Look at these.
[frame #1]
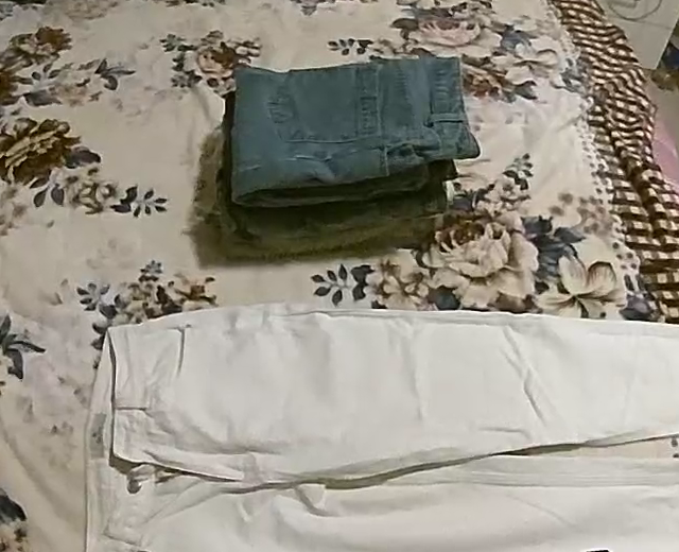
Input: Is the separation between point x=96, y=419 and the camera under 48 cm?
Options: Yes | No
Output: No
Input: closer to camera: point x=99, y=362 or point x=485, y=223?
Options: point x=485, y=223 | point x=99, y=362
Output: point x=99, y=362
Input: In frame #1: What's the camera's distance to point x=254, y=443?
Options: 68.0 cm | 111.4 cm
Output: 68.0 cm
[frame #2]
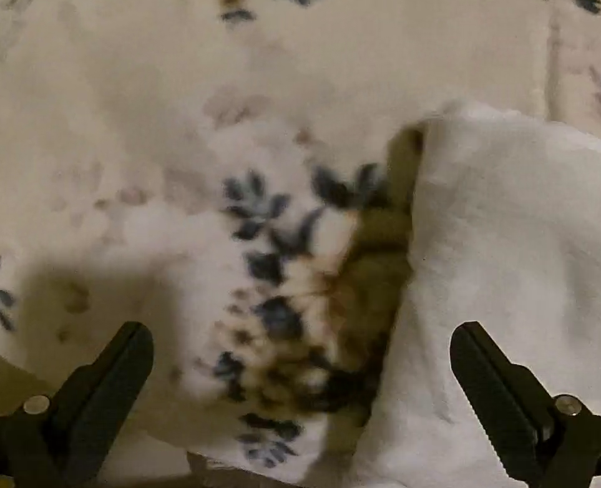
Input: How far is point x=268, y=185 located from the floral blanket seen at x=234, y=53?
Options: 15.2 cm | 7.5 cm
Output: 7.5 cm
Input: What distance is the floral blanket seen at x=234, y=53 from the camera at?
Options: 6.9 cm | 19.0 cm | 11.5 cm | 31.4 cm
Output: 19.0 cm
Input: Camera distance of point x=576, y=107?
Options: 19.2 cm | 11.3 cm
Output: 19.2 cm
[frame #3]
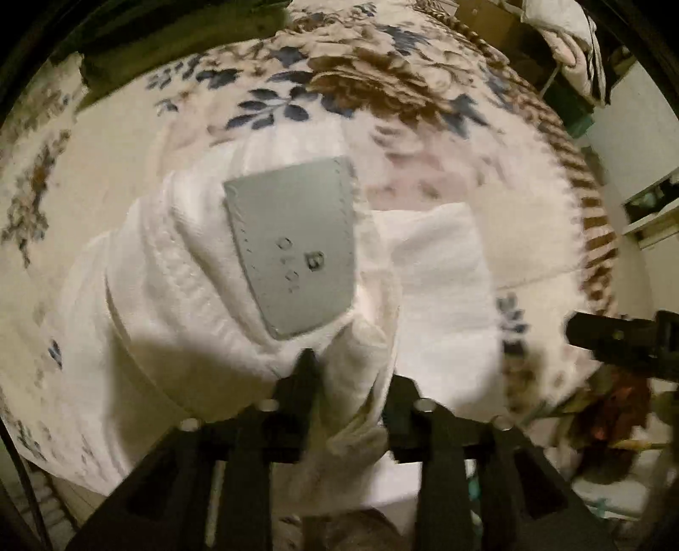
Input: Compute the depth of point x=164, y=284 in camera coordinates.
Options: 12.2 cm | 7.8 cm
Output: 12.2 cm
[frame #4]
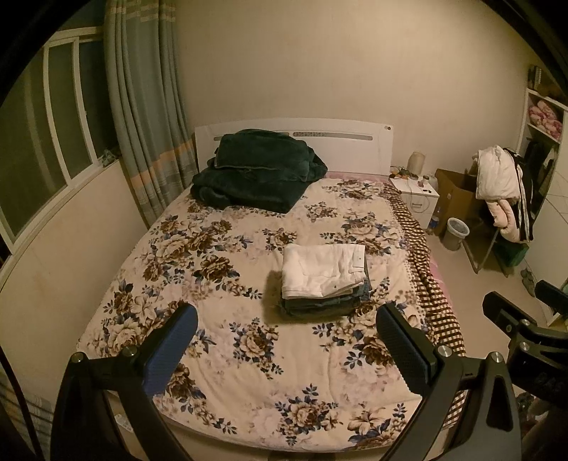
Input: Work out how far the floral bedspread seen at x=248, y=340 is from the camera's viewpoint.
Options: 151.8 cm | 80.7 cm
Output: 80.7 cm
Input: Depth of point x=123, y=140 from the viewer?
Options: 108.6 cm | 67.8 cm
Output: 108.6 cm
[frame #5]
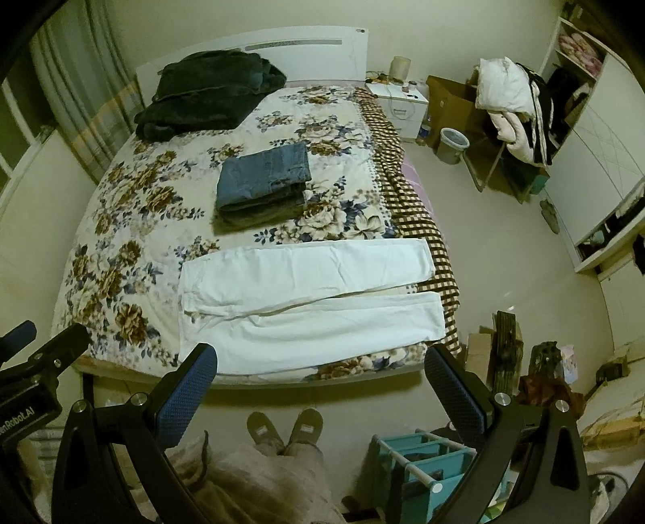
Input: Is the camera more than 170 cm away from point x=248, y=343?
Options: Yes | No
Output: No
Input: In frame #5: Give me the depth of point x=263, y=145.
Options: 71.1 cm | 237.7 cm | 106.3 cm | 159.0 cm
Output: 106.3 cm
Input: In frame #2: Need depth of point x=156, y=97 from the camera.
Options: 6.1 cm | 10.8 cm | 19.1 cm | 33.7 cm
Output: 19.1 cm
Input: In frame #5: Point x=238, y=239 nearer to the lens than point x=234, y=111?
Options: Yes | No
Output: Yes
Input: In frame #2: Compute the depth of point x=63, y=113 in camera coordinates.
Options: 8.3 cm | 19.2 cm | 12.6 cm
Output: 19.2 cm
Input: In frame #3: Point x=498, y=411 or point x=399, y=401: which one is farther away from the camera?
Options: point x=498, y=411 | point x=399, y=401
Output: point x=498, y=411
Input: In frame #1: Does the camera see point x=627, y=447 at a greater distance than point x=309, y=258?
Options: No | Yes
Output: No
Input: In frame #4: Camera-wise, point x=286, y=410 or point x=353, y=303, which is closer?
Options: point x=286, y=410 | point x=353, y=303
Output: point x=286, y=410
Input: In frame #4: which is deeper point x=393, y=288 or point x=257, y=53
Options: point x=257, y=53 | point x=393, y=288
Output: point x=257, y=53
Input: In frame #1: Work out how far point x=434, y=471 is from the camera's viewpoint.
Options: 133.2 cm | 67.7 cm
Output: 67.7 cm
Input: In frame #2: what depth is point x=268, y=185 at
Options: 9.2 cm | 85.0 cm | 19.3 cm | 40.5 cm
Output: 19.3 cm
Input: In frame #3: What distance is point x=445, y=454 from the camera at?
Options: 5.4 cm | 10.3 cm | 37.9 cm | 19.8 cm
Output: 5.4 cm
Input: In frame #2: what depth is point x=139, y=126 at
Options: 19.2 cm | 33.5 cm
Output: 19.2 cm
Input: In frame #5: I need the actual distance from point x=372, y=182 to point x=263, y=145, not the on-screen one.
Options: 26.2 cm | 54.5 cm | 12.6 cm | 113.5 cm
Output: 54.5 cm
